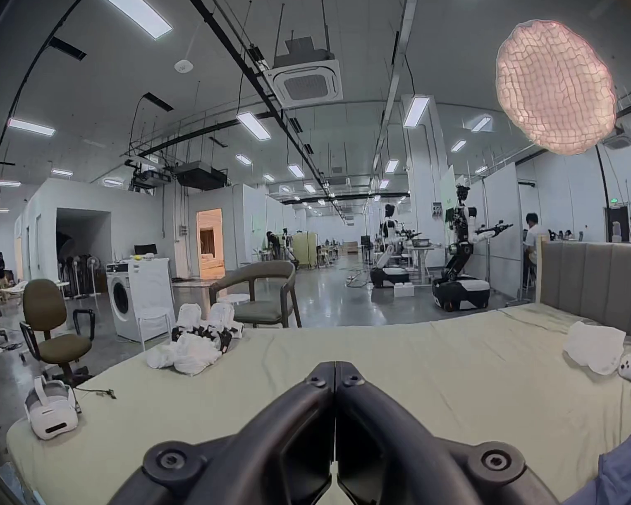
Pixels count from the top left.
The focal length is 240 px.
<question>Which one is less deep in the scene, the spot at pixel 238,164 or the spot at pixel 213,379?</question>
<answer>spot at pixel 213,379</answer>
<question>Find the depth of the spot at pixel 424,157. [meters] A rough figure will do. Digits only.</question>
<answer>5.6</answer>
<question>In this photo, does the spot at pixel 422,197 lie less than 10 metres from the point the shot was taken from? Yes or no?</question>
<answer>Yes</answer>
